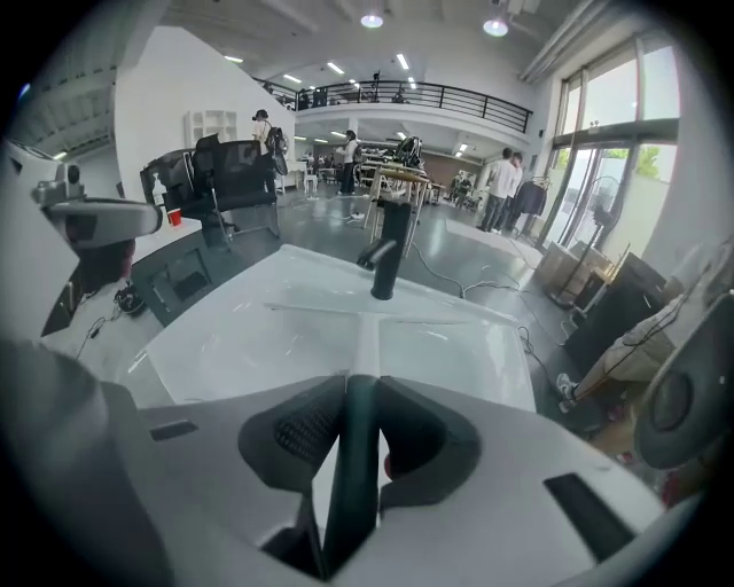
What is the direct line distance between the spot at pixel (454, 252) and the spot at pixel (444, 297)?
[A] 174.9 centimeters [B] 342.4 centimeters
Answer: A
Camera distance of the spot at pixel (377, 299)?
[A] 16.9 centimeters [B] 11.9 centimeters [C] 33.7 centimeters [D] 23.8 centimeters
Answer: C
I wonder if the spot at pixel (373, 156) is further away from the camera than the spot at pixel (454, 252).
[A] No [B] Yes
Answer: B
Would the spot at pixel (478, 303) be more than 200 centimeters from the camera in this shot?
[A] Yes [B] No
Answer: B
When you look at this photo, can you tell me which of the two, the spot at pixel (320, 323) or the spot at pixel (446, 257), is positioned farther away from the camera that took it?
[A] the spot at pixel (446, 257) [B] the spot at pixel (320, 323)
Answer: A
how far the spot at pixel (373, 156) from the spot at pixel (320, 323)
[A] 643.6 centimeters [B] 363.0 centimeters
Answer: A
Tell me the distance from the viewpoint to the spot at pixel (444, 297).
[A] 35.2 centimeters [B] 18.6 centimeters
Answer: A
